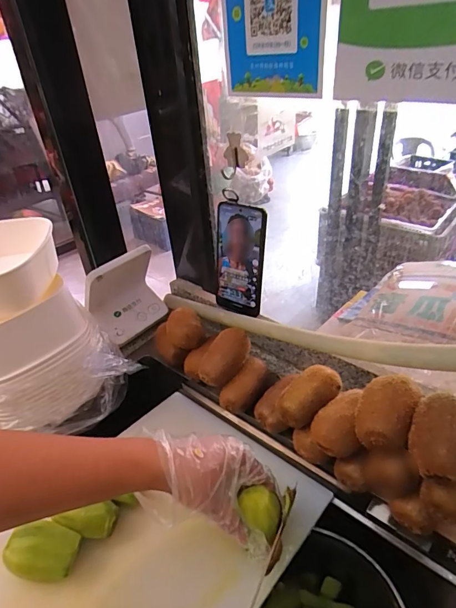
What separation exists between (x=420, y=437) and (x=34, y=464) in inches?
12.32

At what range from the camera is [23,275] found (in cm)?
43.9

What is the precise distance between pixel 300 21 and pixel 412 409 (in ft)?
1.229

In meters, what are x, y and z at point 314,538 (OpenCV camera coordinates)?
(0.116, 0.315, 0.534)

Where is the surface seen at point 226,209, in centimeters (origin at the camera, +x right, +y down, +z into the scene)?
(-0.3, -13.0, 54.3)

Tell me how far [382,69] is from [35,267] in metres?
0.403

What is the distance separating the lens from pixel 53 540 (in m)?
0.391

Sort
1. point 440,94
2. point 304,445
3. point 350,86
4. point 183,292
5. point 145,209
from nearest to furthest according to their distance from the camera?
point 440,94 → point 350,86 → point 304,445 → point 183,292 → point 145,209

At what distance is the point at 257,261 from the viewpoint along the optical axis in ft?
1.793

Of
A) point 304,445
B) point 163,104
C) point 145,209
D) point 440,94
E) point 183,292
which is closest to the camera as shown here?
point 440,94

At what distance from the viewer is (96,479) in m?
0.334

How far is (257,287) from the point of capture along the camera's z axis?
55.9cm

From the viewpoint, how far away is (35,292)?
456mm

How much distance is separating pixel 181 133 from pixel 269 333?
0.299 meters

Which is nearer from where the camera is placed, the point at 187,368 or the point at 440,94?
the point at 440,94

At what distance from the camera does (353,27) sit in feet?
1.153

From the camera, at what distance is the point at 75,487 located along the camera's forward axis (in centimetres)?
33.0

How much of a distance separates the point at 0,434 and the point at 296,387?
29.0 cm

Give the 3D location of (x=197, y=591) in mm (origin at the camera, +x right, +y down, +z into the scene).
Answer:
(-29, 275, 379)

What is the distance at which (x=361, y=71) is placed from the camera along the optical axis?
362mm

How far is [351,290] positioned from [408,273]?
0.754 meters

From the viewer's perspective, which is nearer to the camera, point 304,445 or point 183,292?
point 304,445

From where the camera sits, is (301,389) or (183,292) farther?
(183,292)
